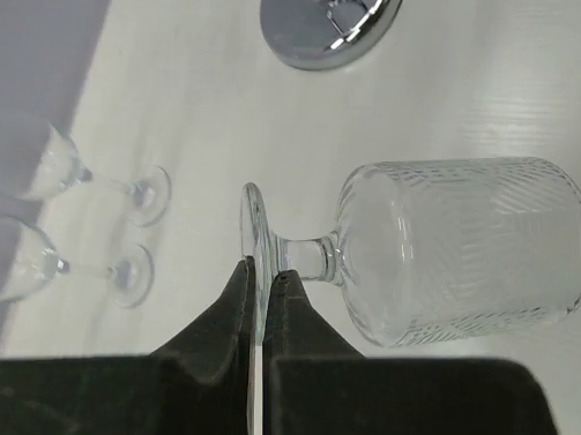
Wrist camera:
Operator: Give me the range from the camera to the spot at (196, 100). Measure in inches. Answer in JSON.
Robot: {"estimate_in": 19.8}
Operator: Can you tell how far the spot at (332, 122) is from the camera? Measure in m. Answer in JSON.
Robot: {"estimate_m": 0.409}
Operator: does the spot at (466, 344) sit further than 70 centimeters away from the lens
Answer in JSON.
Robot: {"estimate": false}
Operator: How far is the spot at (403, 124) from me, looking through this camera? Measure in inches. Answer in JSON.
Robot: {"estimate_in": 14.7}
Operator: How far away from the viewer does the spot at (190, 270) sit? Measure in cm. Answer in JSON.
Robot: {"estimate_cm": 45.8}
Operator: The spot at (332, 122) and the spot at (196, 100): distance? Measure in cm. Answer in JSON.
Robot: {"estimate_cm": 17.5}
